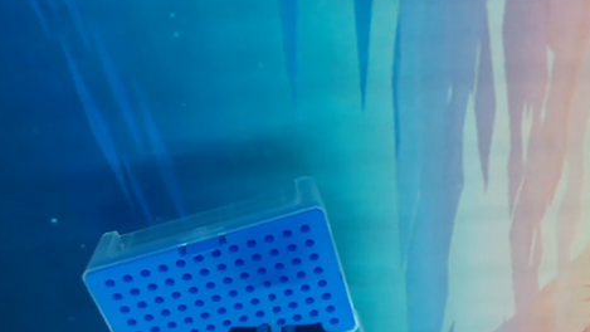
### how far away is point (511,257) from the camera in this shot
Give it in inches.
13.1 in

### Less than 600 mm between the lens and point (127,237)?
yes

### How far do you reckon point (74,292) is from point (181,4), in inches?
6.8 in

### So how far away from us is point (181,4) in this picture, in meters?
0.254 m

